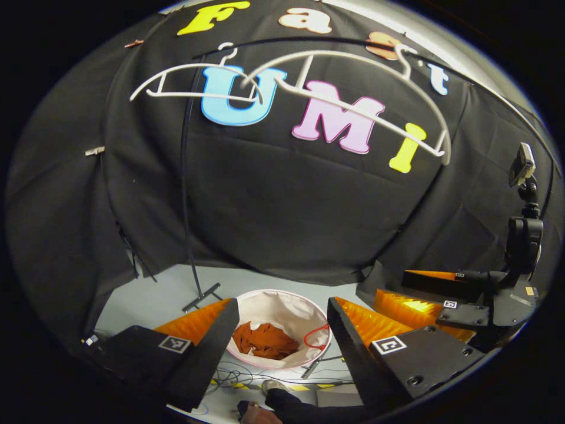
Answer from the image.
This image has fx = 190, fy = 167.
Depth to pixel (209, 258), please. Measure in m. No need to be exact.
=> Somewhere near 1.11 m.
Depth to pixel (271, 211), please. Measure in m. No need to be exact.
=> Somewhere near 0.88 m.
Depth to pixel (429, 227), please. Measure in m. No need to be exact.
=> Somewhere near 0.89 m.
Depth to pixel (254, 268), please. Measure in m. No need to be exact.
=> Somewhere near 1.18 m.
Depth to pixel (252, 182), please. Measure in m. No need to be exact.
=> Somewhere near 0.79 m.
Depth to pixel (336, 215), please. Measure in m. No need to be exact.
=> Somewhere near 0.92 m.
